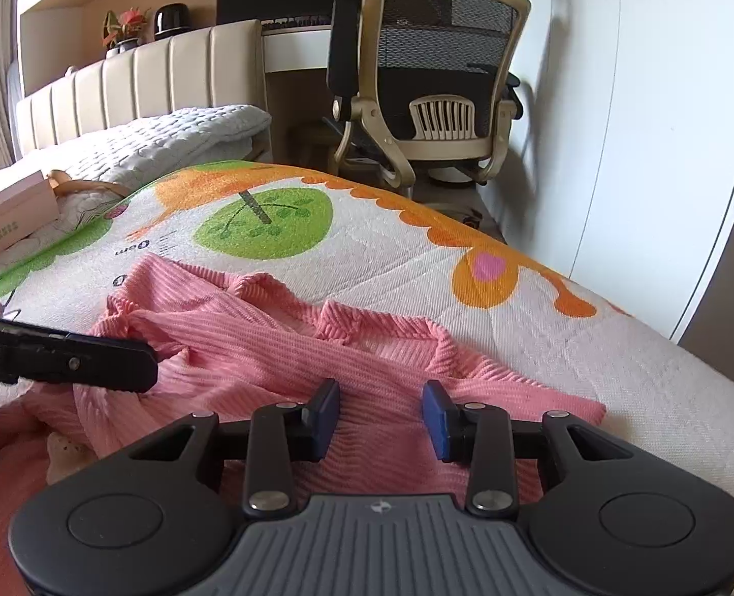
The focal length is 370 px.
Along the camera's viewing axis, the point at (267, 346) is 15 cm out.
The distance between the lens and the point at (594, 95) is 64 cm.
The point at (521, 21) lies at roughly 75 cm from the camera.
